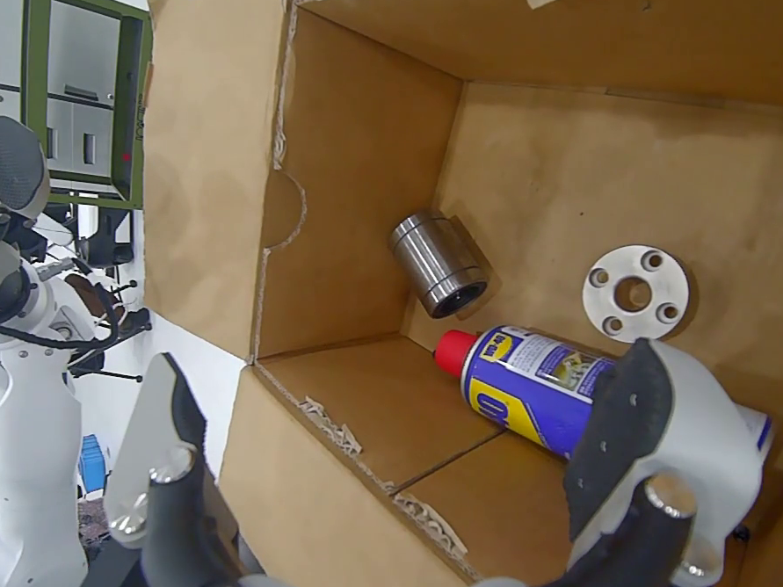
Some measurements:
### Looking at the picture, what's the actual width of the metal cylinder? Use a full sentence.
A gripper closing on the metal cylinder needs an opening of about 48 millimetres.

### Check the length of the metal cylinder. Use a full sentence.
From one end to the other, the metal cylinder is roughly 82 millimetres.

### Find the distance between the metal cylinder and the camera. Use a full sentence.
As far as I can tell, the metal cylinder is 318 millimetres from the camera.

